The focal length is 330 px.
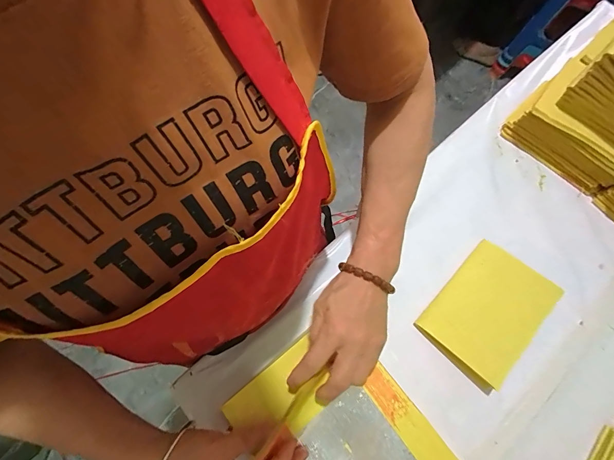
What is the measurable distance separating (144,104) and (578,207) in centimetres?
59.6

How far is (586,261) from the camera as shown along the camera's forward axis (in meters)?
0.462

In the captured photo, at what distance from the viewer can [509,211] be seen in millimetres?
485

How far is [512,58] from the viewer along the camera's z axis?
162.2 cm

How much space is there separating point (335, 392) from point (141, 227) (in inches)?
8.90

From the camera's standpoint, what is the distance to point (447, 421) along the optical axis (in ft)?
1.302

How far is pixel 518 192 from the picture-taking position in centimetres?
49.6

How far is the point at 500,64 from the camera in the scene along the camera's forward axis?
5.514ft

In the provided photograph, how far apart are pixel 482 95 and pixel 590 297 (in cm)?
167.2

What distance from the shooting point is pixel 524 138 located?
51.1 cm

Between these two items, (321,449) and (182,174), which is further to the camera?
(321,449)

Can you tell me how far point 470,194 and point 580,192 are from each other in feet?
0.560

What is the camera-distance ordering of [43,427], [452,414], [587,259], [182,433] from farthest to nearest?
[587,259]
[452,414]
[182,433]
[43,427]

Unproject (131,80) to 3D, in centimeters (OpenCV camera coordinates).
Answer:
(-7.2, -6.2, 13.4)

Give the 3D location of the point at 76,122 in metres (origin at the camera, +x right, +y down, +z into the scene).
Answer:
(-0.090, -0.042, 0.127)

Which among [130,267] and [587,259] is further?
[587,259]

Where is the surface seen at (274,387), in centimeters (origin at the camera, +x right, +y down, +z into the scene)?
(-3.4, 16.8, 34.7)

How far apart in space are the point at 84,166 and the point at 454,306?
42.5 centimetres

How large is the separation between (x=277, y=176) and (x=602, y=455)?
0.509 metres

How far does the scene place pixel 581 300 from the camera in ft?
1.468

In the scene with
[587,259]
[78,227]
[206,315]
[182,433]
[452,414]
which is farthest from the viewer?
[587,259]

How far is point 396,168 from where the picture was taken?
311 millimetres
